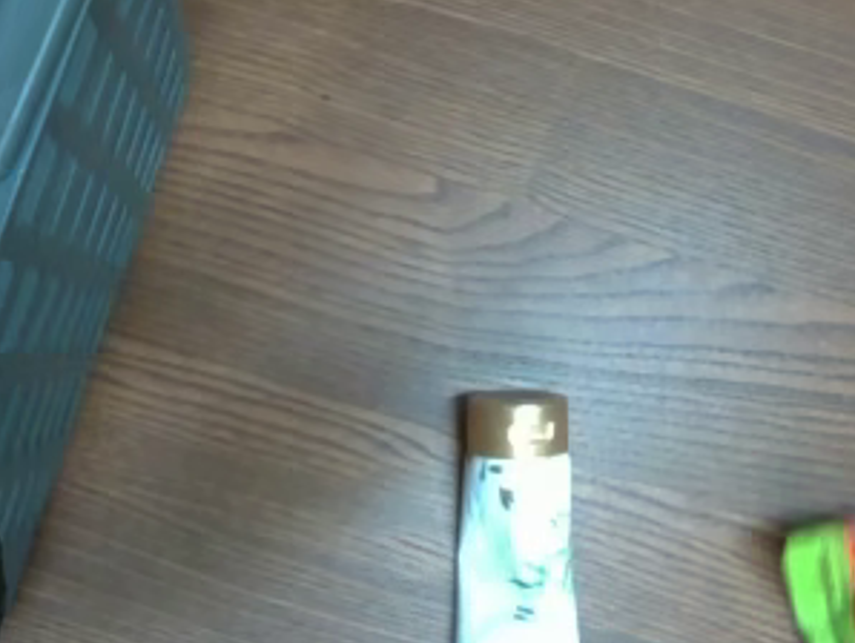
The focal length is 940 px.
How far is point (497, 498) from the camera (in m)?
0.43
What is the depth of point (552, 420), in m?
0.44
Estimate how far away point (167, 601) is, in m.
0.43
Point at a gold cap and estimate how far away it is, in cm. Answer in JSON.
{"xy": [512, 423], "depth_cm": 43.0}
